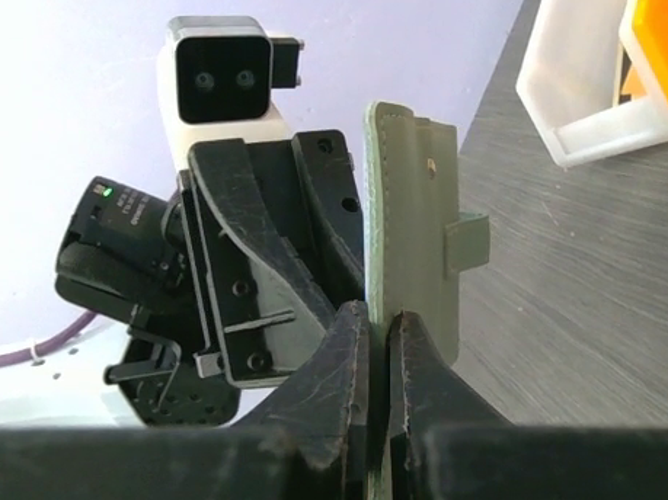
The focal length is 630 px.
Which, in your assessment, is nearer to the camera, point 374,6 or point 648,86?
point 648,86

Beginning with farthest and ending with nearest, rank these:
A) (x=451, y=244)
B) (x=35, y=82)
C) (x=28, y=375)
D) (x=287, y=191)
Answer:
(x=35, y=82), (x=28, y=375), (x=287, y=191), (x=451, y=244)

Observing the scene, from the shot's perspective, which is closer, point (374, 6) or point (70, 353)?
point (70, 353)

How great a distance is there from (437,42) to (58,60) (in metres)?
0.428

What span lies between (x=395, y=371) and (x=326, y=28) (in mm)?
695

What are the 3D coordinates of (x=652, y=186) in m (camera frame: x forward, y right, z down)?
(0.377, 0.201, -0.040)

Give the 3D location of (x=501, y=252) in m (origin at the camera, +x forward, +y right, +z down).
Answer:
(0.538, 0.147, 0.002)

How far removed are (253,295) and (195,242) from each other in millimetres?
39

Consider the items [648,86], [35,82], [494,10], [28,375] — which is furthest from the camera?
[494,10]

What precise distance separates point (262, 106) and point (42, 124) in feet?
1.708

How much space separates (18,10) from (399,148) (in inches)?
27.47

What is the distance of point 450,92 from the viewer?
0.775m

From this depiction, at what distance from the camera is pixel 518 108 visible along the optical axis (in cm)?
60.2

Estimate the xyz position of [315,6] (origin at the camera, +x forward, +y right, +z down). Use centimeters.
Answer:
(73.0, -2.0, -28.1)

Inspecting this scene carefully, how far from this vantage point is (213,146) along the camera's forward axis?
10.24 inches

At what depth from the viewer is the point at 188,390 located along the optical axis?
0.365 meters

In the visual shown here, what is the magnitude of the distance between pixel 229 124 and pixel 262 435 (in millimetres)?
264

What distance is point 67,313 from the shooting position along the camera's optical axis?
77.1 centimetres

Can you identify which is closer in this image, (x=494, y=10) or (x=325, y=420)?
(x=325, y=420)

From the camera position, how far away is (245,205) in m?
0.244

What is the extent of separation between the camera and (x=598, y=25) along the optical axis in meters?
0.433

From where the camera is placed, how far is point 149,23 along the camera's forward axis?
0.711 m

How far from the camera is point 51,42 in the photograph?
0.703 meters
